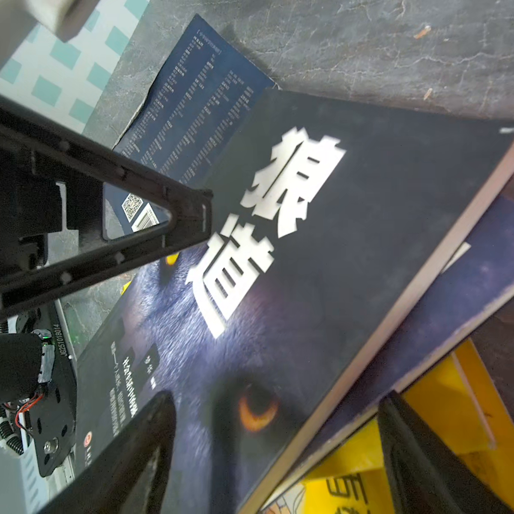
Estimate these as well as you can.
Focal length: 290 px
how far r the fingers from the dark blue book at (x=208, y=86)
0.249 meters

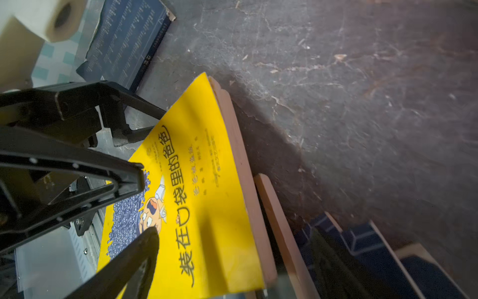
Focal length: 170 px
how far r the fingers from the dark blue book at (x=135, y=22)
0.299 meters

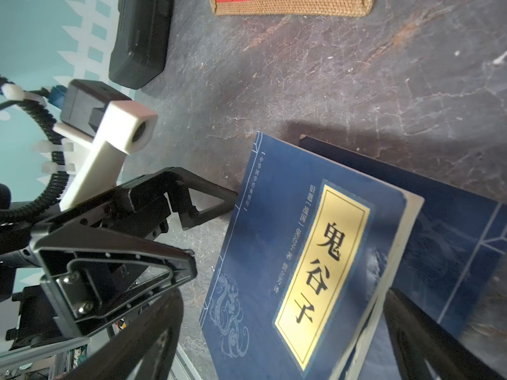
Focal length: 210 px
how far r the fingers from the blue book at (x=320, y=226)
0.043 meters

